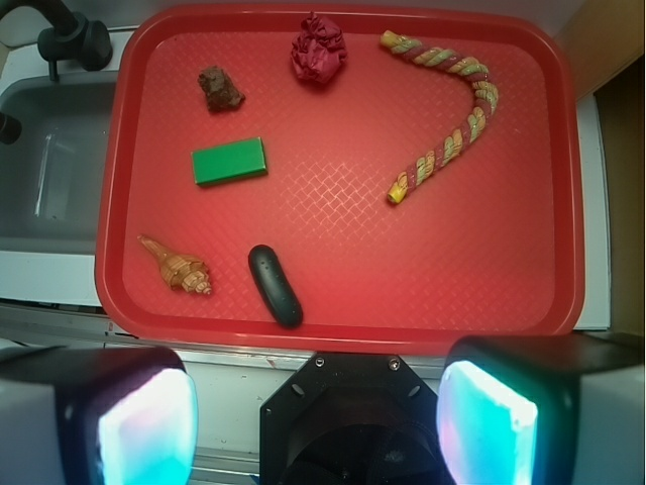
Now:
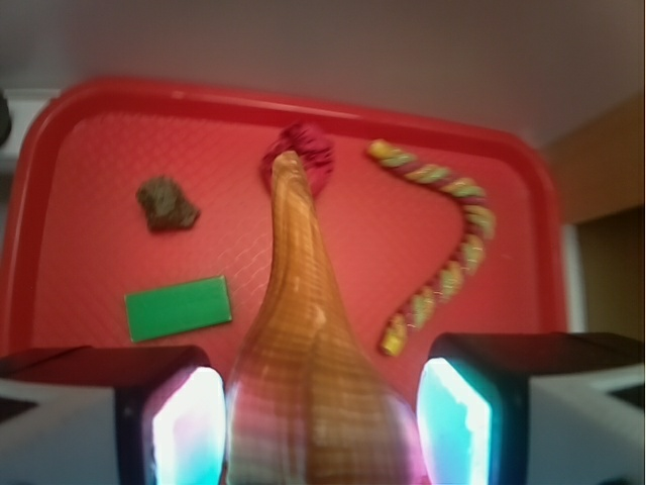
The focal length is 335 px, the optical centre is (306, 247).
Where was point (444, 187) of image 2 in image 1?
[451, 68]
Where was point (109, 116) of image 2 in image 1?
[180, 36]
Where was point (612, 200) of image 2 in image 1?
[609, 63]
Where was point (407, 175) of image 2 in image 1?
[415, 59]
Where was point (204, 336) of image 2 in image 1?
[247, 184]
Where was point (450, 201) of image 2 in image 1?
[458, 81]
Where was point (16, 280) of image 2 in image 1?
[121, 147]
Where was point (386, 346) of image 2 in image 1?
[390, 194]
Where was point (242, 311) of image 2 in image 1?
[276, 168]
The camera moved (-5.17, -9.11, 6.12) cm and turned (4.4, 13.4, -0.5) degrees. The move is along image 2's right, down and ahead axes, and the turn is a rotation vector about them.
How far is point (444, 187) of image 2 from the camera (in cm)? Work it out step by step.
Match in image 1: (451, 68)
Lens distortion: too large to triangulate
Depth by eye ≈ 26.6 cm
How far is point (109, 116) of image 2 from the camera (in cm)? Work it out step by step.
Match in image 1: (180, 36)
Lens distortion: too large to triangulate
Depth by eye ≈ 23.0 cm
